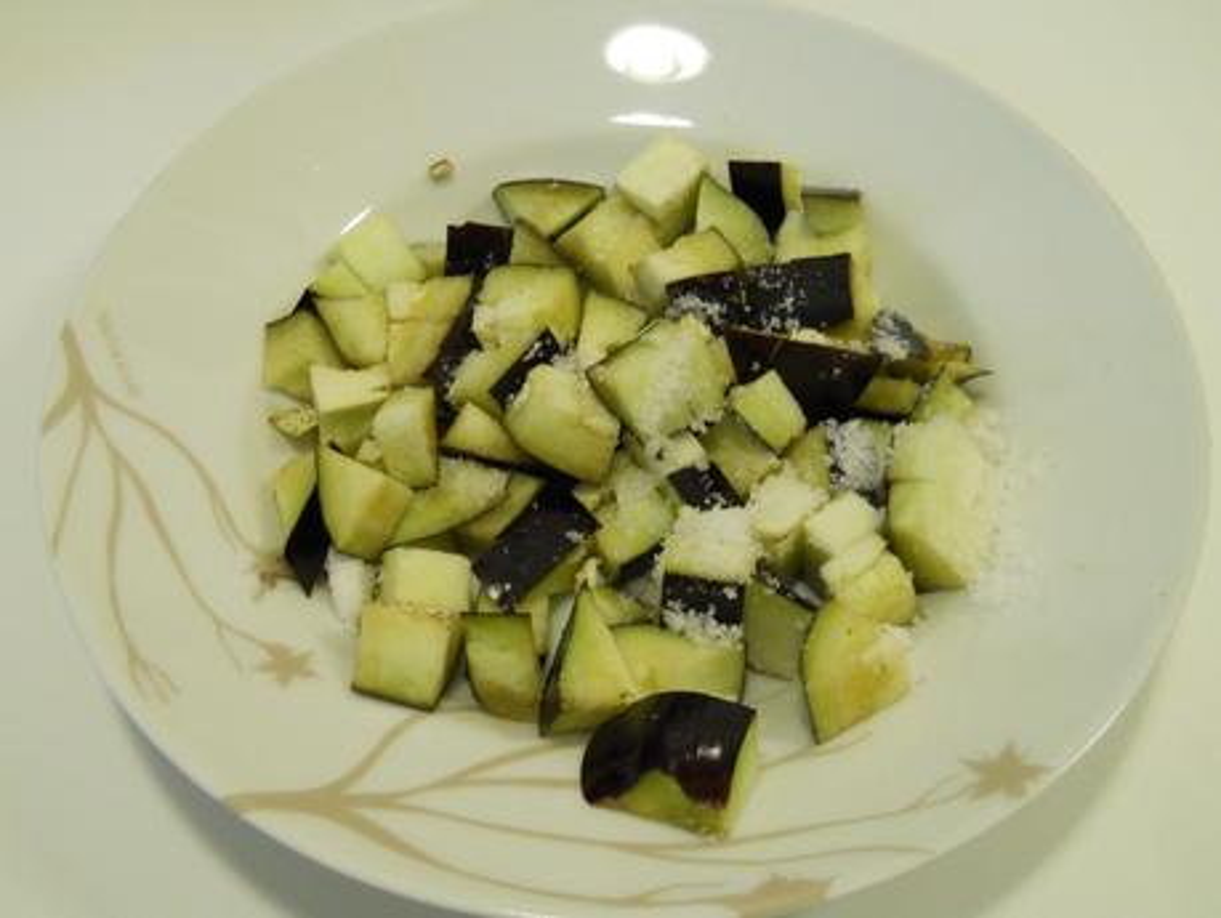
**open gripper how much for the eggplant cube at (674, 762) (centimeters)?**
3.1

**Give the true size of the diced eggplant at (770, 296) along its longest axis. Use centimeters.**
3.7

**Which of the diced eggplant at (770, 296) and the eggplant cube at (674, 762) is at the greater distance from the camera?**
diced eggplant

